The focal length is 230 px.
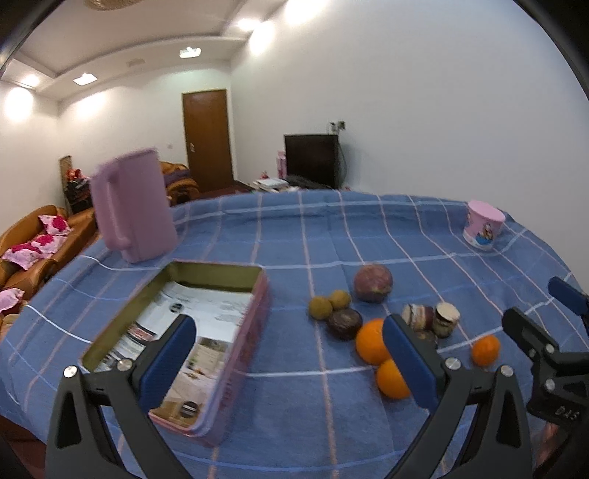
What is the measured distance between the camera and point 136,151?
12.23 inches

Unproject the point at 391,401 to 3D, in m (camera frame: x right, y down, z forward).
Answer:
(0.090, 0.129, 0.148)

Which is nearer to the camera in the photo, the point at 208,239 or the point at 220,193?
the point at 208,239

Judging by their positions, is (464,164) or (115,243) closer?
(115,243)

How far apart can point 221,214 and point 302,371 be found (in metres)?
0.388

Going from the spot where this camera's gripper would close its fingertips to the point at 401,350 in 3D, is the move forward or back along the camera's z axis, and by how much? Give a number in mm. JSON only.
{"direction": "back", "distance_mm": 48}

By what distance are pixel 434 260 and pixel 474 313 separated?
0.138 m

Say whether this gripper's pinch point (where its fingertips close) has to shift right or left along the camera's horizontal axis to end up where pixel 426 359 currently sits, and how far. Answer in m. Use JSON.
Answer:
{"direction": "right", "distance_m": 0.052}

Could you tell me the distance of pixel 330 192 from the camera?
488mm

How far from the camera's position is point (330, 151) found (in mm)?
1591

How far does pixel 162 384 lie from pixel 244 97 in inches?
156.70

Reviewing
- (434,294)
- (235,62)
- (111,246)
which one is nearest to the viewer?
(434,294)

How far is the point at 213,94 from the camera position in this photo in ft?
11.108

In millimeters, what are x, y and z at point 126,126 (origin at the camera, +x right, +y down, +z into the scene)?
(-2899, -2247, 2782)

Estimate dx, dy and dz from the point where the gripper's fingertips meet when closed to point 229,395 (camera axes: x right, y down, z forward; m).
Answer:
(-0.046, 0.077, 0.016)

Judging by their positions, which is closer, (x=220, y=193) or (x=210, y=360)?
(x=210, y=360)

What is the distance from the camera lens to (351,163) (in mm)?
1626

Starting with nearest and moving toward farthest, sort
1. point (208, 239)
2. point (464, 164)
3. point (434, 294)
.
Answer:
point (434, 294) → point (208, 239) → point (464, 164)

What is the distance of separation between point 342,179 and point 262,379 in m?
1.777

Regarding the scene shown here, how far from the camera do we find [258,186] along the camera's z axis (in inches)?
91.60

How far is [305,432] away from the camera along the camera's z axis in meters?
0.135

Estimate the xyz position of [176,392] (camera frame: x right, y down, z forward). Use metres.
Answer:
(-0.104, 0.131, 0.162)

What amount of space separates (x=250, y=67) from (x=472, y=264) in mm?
3732

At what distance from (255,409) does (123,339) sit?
17.4cm

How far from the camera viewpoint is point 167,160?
3.479 metres

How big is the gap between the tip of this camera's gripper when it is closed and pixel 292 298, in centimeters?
15.6

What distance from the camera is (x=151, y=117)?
2.980 metres
